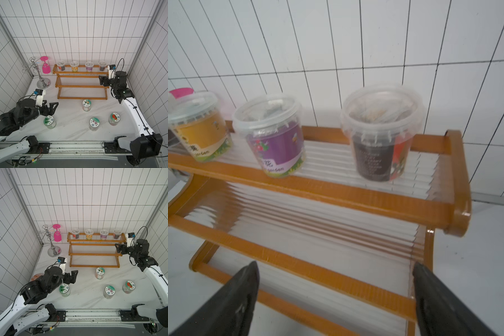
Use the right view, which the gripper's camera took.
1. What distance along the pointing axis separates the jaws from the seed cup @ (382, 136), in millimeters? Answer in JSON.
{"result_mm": 75}
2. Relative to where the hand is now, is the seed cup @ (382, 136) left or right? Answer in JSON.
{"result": "right"}
